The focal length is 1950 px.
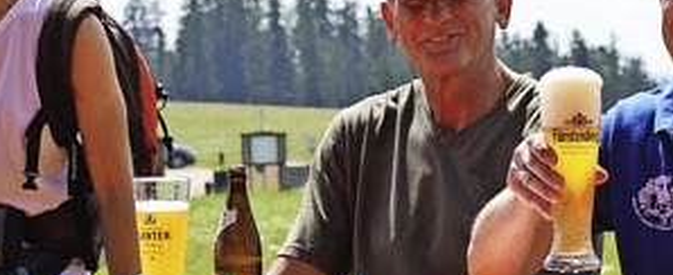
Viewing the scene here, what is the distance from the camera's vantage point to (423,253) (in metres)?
4.63

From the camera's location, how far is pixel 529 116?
4570mm

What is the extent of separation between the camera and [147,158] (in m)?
5.49

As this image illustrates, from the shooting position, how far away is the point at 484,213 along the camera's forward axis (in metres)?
4.24

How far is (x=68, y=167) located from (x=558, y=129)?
1.99 meters

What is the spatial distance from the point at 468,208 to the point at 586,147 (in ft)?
2.84

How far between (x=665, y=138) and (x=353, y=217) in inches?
33.5

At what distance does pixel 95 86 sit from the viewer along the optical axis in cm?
523

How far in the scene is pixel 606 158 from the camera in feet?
14.8

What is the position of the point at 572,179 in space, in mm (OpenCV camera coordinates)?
(458, 81, 3768)

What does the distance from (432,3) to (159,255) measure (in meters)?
0.91

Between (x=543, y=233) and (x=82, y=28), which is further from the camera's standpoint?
(x=82, y=28)

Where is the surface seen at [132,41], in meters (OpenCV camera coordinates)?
(-0.56, -0.26, 5.42)

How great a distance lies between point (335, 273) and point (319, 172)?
10.2 inches

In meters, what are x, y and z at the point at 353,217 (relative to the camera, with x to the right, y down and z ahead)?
(0.04, 0.20, 4.85)

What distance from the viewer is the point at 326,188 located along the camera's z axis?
4871 millimetres

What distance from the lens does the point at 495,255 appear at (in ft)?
13.9

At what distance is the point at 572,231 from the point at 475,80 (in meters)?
0.89

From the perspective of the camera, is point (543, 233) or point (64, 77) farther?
point (64, 77)

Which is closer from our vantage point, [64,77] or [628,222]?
[628,222]

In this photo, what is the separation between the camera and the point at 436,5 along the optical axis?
15.1 ft
